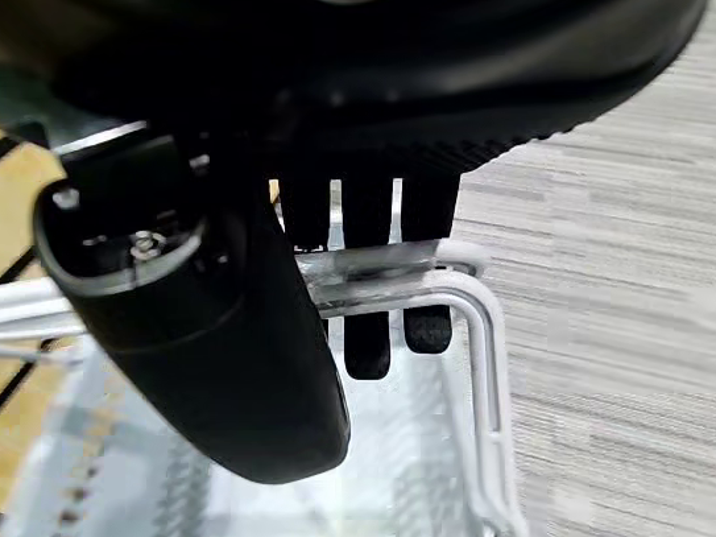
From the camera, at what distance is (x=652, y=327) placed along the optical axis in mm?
755

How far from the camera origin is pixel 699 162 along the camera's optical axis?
109.8 centimetres

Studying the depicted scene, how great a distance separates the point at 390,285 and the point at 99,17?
0.072 m

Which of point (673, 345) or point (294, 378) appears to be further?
point (673, 345)

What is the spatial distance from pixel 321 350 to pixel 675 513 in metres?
0.702

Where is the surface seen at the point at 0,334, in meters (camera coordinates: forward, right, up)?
(0.100, -0.096, -0.018)

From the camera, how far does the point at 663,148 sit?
1156 mm

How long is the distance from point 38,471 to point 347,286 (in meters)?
0.230

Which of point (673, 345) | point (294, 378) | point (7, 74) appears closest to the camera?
point (7, 74)

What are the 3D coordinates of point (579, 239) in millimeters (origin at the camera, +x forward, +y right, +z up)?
(932, 491, 62)

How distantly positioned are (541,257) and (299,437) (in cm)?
91.6

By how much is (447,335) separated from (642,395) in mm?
714

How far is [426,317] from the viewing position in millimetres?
118

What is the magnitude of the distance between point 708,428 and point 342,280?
78.3 centimetres

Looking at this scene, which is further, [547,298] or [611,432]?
[547,298]

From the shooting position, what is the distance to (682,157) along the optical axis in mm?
1119

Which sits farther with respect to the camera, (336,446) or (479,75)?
(336,446)

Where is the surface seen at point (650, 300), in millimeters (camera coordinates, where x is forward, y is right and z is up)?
(801, 560, -63)

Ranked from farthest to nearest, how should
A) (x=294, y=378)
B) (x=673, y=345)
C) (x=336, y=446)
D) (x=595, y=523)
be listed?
(x=673, y=345) → (x=595, y=523) → (x=336, y=446) → (x=294, y=378)

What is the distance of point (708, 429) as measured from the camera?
2.018 ft

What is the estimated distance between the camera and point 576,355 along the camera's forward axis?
0.721m

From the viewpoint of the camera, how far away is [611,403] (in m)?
0.654

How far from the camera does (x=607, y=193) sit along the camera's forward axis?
1039 mm
